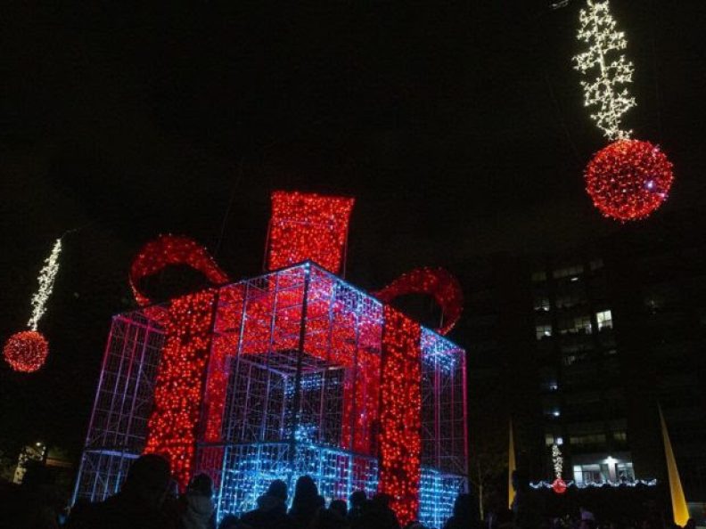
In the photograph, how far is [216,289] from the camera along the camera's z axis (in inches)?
420

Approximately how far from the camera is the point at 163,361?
10883mm

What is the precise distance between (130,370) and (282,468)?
4.31 m

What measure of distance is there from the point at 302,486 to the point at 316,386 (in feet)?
31.5

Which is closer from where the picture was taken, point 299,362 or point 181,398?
point 299,362

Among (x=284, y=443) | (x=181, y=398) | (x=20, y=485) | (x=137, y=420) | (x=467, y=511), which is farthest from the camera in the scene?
(x=137, y=420)

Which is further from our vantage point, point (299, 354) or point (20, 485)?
point (299, 354)

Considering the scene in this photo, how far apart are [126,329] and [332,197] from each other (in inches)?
226

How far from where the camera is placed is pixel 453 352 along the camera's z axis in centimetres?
1396

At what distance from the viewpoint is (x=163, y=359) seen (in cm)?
1089

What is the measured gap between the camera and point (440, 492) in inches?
493

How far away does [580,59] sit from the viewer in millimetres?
6056

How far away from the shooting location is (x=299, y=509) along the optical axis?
475cm

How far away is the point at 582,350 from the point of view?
44.8m

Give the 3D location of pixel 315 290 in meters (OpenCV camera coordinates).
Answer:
(-0.79, 0.55, 11.03)

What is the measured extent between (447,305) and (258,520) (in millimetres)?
8403

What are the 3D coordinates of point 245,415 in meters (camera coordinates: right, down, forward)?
(-2.29, 3.23, 11.28)

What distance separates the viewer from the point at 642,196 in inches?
218

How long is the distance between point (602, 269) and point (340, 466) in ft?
140

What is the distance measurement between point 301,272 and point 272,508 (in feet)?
20.3

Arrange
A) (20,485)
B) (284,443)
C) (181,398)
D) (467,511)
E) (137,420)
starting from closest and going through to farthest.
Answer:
(20,485)
(467,511)
(284,443)
(181,398)
(137,420)

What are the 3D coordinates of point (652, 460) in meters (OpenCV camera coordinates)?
(20.37, 13.40, 35.66)

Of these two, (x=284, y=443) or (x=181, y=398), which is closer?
(x=284, y=443)
